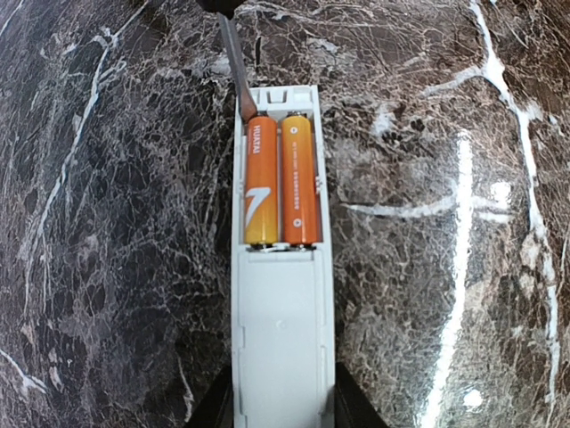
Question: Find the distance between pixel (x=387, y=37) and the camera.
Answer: Somewhere near 4.8 inches.

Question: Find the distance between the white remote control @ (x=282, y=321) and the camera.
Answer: Somewhere near 3.2 inches.

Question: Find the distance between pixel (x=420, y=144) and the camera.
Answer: Somewhere near 4.4 inches.

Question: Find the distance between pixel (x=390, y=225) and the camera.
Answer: Somewhere near 4.4 inches.

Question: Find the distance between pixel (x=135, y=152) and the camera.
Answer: Somewhere near 5.4 inches.

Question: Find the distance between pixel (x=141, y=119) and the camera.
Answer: Somewhere near 5.5 inches.

